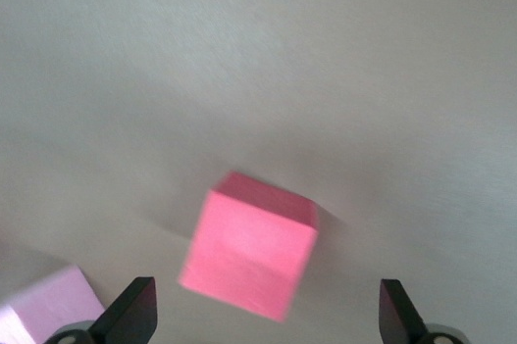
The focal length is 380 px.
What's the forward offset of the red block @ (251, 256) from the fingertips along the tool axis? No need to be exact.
5 cm
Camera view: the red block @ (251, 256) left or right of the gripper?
left
